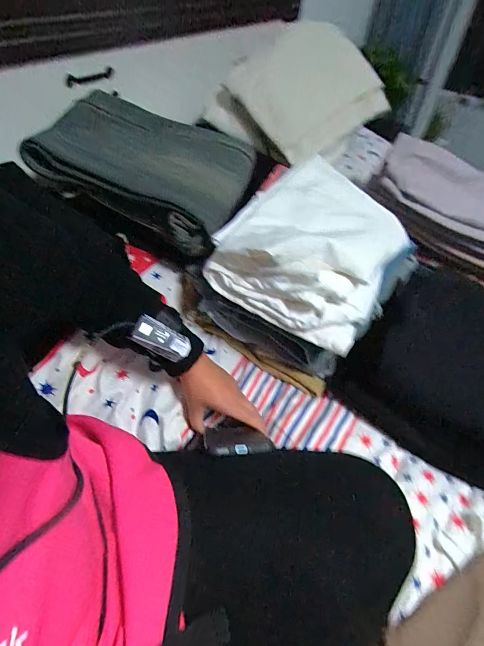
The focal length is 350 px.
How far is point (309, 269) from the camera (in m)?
0.485
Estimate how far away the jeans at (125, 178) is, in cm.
62.4
